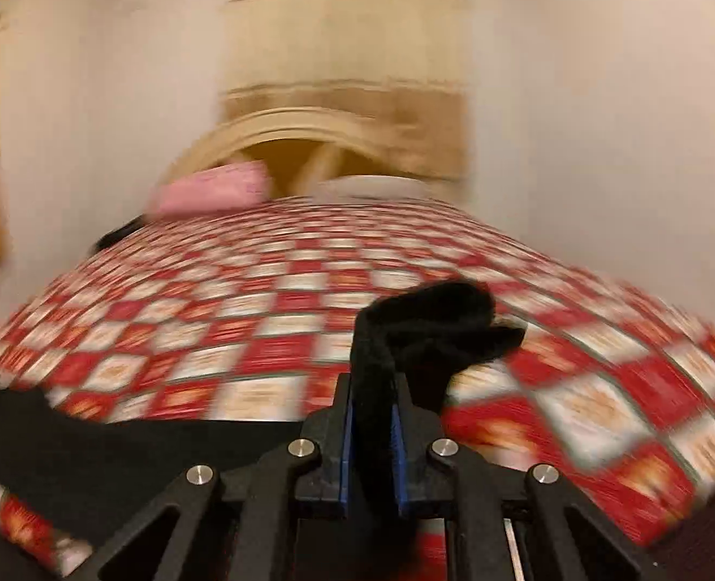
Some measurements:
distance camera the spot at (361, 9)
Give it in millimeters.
1489 mm

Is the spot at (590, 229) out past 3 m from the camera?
no

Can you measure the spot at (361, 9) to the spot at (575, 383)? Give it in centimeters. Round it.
219 cm

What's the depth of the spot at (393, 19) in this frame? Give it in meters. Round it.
1.52 m

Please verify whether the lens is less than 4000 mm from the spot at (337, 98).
yes

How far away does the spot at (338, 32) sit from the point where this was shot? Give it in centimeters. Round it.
155 cm

